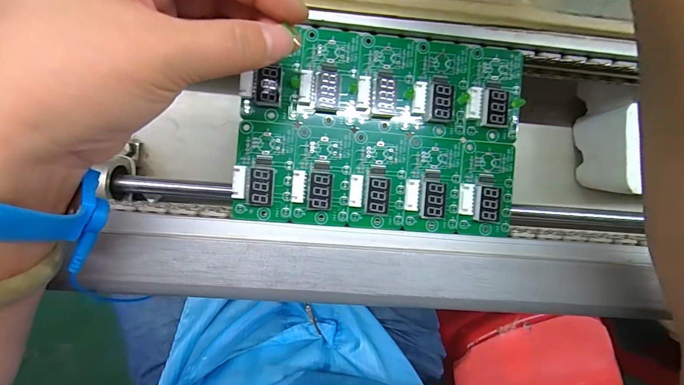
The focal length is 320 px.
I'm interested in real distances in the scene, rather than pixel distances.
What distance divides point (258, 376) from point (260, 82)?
256 mm

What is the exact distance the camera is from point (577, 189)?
34.4 cm

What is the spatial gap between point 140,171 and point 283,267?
0.20 meters

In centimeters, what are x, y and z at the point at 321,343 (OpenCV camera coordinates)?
(-2.1, 15.4, 33.2)

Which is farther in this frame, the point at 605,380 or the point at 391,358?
the point at 605,380

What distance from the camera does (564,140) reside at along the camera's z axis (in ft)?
1.14

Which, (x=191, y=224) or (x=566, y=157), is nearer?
(x=191, y=224)

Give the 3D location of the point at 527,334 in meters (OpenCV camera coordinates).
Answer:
(0.315, 0.241, 0.563)

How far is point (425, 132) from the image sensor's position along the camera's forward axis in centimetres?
21.5

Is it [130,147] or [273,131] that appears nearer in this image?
[273,131]

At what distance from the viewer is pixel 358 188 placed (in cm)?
20.6

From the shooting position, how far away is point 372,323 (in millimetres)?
351

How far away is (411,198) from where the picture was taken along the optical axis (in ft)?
0.69

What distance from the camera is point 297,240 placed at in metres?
0.20

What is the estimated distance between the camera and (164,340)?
1.222 ft

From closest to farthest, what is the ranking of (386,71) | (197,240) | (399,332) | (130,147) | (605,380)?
(197,240) < (386,71) < (130,147) < (399,332) < (605,380)

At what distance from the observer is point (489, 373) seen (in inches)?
21.93

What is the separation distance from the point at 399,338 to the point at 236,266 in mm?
250

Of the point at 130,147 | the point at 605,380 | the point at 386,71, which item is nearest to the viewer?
the point at 386,71

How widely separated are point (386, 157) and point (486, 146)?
68 millimetres

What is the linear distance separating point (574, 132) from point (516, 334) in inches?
14.75

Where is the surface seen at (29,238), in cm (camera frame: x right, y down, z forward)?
(-12.8, 1.9, 12.9)

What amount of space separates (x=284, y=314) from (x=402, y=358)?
0.445ft
